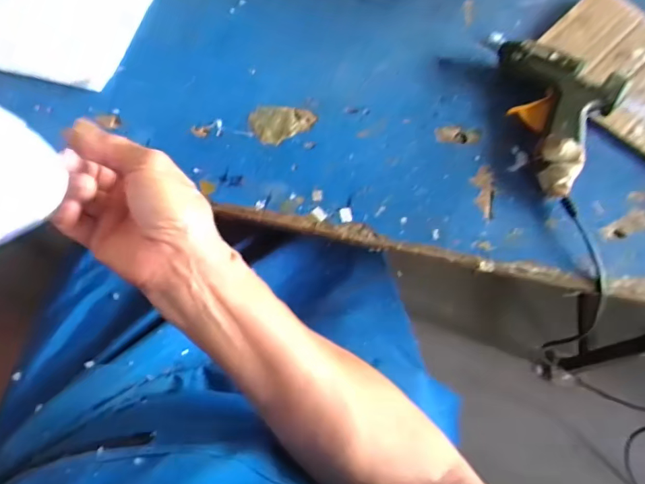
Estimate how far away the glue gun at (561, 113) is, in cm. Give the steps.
Opposite edges: (486, 41), (623, 95)
True span ≈ 13.2 cm
Span in the image = √((623 - 486)² + (95 - 41)²) = 147 px
Focal length ≈ 450 px
Distance from the camera = focal length × true span / span in the image = 450 × 13.2 / 147 = 40.4 cm
